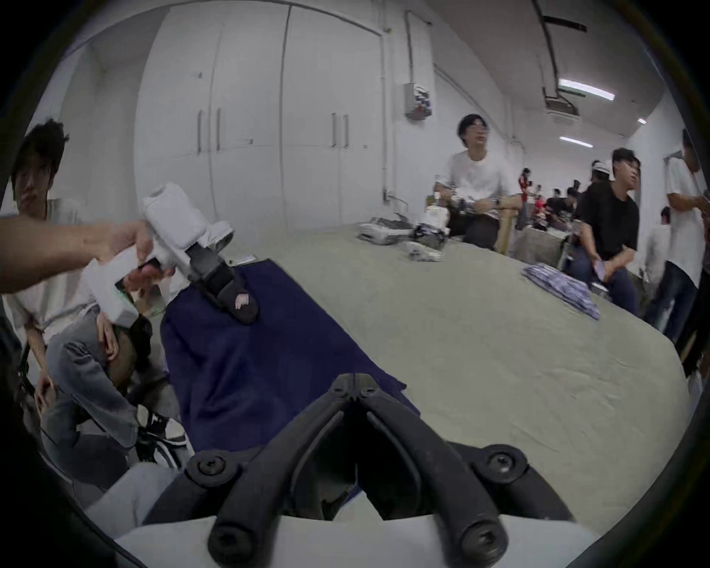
what is distance of pixel (324, 282) to the camera
Use a full sentence.
The range from the camera to pixel (324, 282) is 0.57m.
I want to know how far pixel (272, 199) is from the camera. Use a full sentence.
The z-distance from the camera to pixel (272, 199) is 1.21m.
Which one's further back, pixel (515, 323) or pixel (313, 208)? Use a full sentence.
As for pixel (515, 323) and pixel (313, 208), the farther away is pixel (313, 208).
Would you say pixel (513, 374) or pixel (396, 151) is farther from the camera? Use a full sentence.
Checking pixel (513, 374) against pixel (396, 151), the farther from the camera turns out to be pixel (396, 151).
Estimate the camera's range to pixel (386, 215). Use a full sentence.
In camera coordinates, pixel (386, 215) has a depth of 1.95m.
What is the direct line distance between pixel (386, 215) and pixel (324, 282)? Use a full sentence.
A straight line from pixel (386, 215) to pixel (324, 282) would be 1.58m long.
